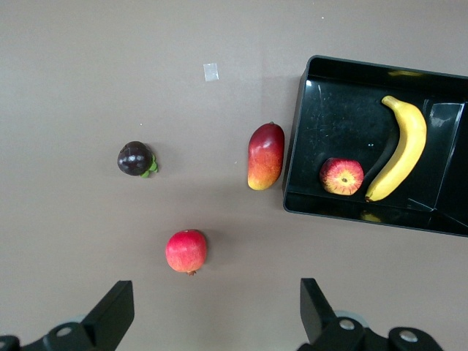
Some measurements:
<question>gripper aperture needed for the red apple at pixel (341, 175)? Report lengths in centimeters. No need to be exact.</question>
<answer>I'd put it at 7 cm.</answer>
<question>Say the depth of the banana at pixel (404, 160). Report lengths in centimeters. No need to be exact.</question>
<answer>Maybe 50 cm.</answer>
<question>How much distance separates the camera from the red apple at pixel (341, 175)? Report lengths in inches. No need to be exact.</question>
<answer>Roughly 19 in.</answer>
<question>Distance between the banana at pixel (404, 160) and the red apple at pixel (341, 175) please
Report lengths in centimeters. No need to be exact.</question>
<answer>They're about 12 cm apart.</answer>
